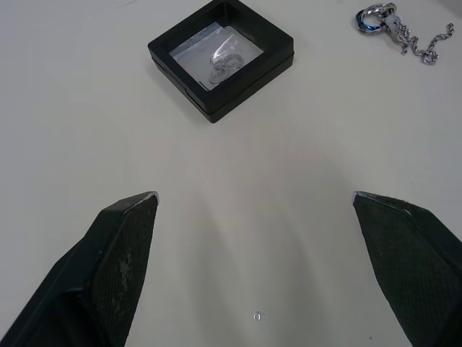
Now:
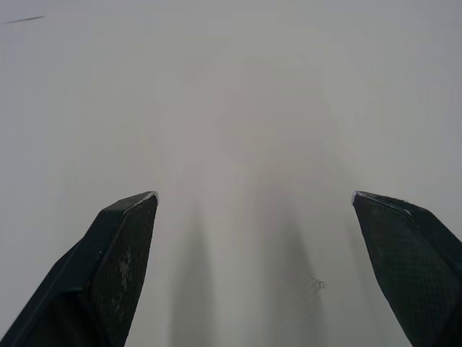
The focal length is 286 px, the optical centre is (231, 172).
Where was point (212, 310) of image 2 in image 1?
out of view
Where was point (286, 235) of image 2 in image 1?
[220, 272]
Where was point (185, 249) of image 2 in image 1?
hidden
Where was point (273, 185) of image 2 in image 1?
[198, 223]
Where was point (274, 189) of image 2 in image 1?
[201, 227]
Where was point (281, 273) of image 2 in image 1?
[223, 312]
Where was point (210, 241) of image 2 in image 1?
[150, 298]
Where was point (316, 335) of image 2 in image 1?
out of view
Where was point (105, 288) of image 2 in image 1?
on the gripper
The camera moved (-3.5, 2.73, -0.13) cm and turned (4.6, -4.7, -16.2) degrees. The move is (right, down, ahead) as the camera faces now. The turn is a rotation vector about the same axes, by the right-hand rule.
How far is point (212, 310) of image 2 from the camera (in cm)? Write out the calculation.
In image 1: out of view, so can't triangulate
Estimated depth ~ 12.1 cm
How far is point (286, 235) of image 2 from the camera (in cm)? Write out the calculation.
In image 1: (220, 272)
Lens distortion: small
Without the rotation = (220, 272) rotated by (-4.6, 4.7, 16.2) degrees = (212, 294)
Shift in x = 212 - 286 = -74 px
Pixels from centre = 212 - 231 = -19 px
Depth = (focal length * move right - pixels from centre * move ahead) / shift = (286 * (-3.5) - (-19) * (-0.13)) / (-74) = (-1001 - 2.47) / (-74) = -1003.47 / (-74) = 13.6 cm
